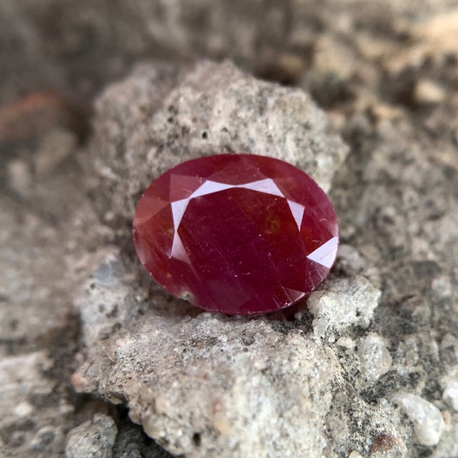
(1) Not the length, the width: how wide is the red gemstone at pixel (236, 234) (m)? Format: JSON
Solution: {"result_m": 0.013}
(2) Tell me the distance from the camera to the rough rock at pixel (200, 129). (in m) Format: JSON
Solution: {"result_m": 0.052}
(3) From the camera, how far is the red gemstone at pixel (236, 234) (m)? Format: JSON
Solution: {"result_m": 0.047}
